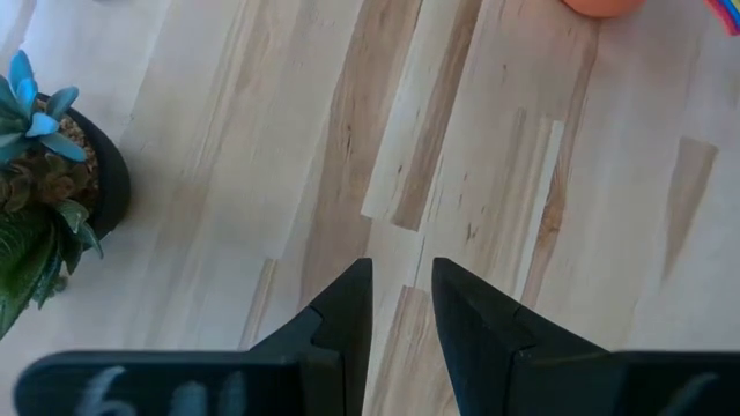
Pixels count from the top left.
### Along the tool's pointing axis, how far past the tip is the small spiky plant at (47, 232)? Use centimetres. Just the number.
7.0

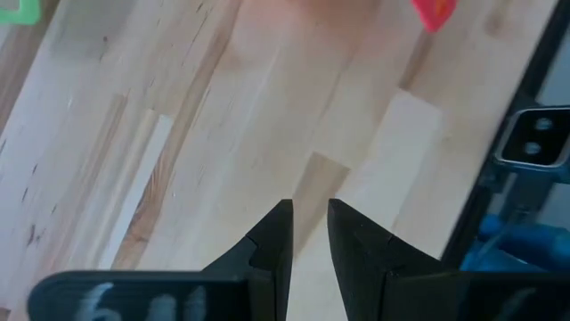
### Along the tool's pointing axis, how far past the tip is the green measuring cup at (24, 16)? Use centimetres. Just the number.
7.6

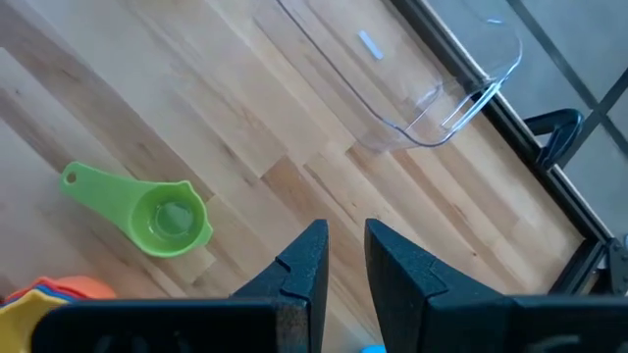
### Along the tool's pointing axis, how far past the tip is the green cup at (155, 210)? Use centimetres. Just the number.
18.2

